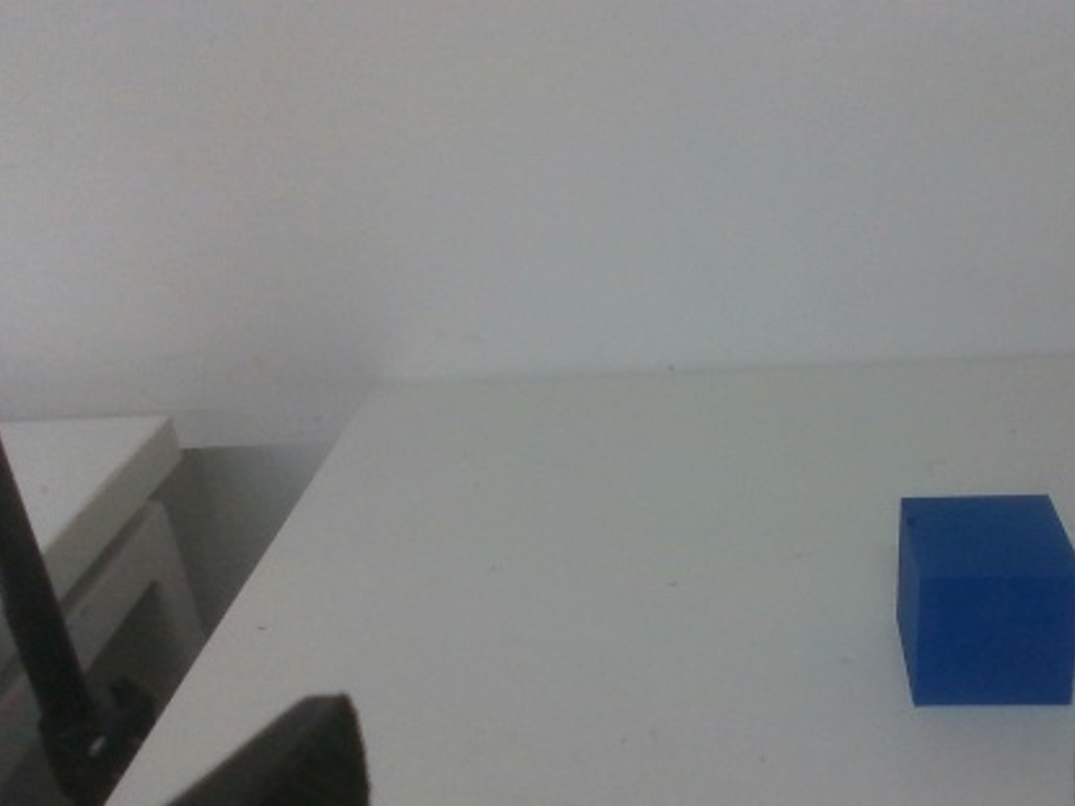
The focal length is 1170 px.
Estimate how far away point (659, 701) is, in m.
0.399
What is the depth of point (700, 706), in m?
0.395
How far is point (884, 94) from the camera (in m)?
0.580
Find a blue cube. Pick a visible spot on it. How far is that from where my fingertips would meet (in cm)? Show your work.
Where the fingertips would meet: at (732, 772), depth ~ 11.9 cm
Blue cube: at (990, 592), depth ~ 36.4 cm
Ahead = object depth - fingertip depth = 36.4 - 11.9 = 24.5 cm
Right of the fingertips ~ 8.8 cm
Down from the fingertips ~ 0.8 cm
Straight-line distance = sqrt(ahead**2 + right**2 + down**2) = sqrt(24.5**2 + 8.8**2 + 0.8**2) = 26.0 cm
